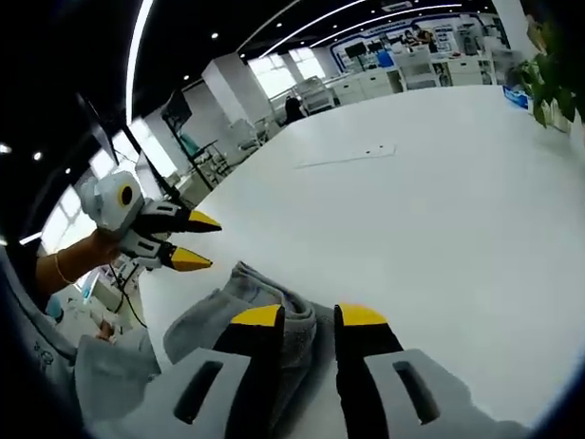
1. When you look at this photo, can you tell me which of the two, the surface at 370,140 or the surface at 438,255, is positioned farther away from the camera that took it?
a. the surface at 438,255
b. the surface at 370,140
b
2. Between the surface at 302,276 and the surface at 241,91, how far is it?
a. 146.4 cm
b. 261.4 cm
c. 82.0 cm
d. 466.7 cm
d
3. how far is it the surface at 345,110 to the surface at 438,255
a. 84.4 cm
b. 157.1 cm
a
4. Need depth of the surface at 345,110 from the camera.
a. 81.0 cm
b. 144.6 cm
a
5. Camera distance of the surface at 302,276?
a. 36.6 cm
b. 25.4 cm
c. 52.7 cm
b
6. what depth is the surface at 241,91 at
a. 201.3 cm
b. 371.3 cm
b
